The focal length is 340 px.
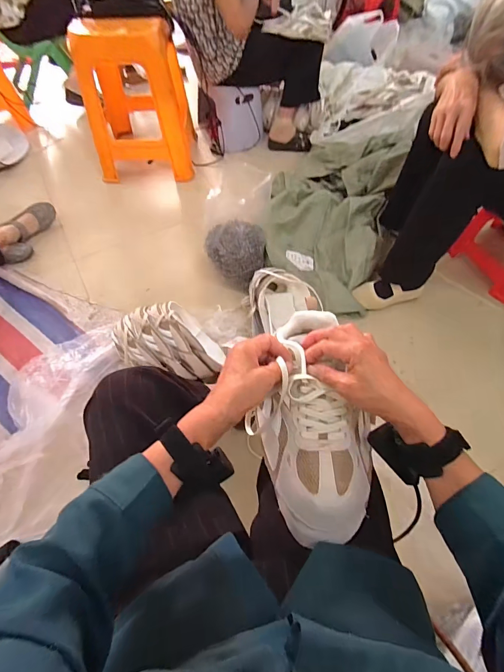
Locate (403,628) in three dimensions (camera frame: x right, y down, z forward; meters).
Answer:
(0.155, 0.299, 0.351)

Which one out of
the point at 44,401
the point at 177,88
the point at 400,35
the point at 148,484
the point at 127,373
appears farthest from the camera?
the point at 400,35

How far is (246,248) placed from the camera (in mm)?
1039

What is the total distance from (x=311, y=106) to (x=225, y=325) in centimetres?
115.9

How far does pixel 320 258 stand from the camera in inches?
46.38

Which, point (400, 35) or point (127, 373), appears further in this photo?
point (400, 35)

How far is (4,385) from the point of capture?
963 millimetres

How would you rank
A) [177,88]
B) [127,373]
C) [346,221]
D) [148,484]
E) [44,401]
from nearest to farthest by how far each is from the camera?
[148,484] < [127,373] < [44,401] < [346,221] < [177,88]

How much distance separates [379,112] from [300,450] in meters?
1.39

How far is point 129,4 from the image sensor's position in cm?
114.4

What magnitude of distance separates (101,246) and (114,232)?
7.8 centimetres

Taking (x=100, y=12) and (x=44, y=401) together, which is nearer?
(x=44, y=401)

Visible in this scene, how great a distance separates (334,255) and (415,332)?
370mm

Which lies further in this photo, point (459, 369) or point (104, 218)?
point (104, 218)

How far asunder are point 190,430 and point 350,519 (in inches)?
8.31

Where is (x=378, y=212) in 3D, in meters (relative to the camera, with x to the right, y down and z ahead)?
(0.449, -0.438, 1.220)

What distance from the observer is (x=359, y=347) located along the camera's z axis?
378 millimetres

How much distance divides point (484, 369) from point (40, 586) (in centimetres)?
115.8

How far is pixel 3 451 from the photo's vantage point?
83.0cm

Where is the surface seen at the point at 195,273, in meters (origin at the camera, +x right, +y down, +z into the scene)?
(-0.198, -0.221, 1.208)

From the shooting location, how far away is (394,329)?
1.08 meters

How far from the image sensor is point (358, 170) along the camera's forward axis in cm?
124.9

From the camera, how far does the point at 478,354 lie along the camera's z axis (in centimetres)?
105.1
